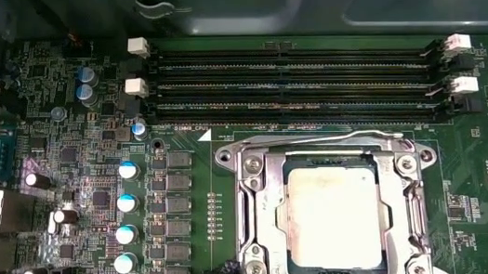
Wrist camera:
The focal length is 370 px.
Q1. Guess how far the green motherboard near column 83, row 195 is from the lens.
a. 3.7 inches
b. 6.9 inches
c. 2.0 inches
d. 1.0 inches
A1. b

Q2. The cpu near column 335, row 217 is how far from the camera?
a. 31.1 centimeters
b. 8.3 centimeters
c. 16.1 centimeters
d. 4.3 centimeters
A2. c

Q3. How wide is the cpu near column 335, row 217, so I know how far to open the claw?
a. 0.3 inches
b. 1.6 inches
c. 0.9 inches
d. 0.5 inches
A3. b

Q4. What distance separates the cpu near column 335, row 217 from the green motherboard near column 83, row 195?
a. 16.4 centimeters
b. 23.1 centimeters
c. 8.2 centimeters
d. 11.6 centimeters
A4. d

